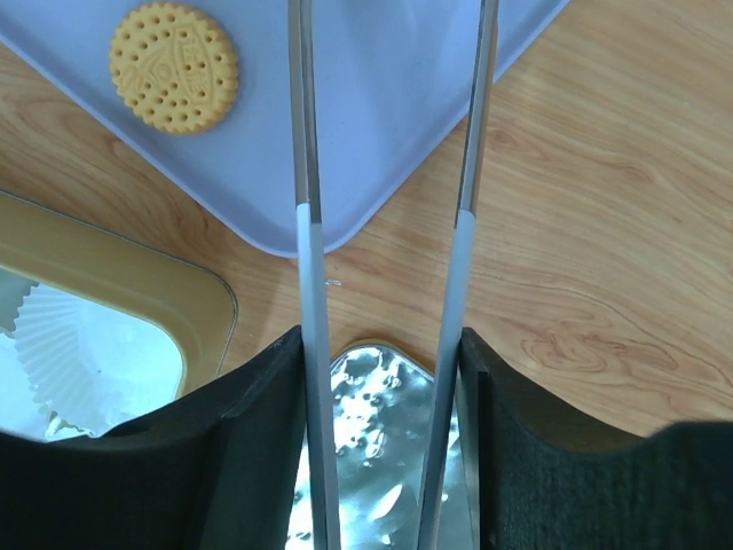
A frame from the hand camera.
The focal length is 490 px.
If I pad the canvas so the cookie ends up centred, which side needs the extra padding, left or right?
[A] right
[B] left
[B] left
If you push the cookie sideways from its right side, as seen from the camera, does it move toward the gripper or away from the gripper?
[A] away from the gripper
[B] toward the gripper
[A] away from the gripper
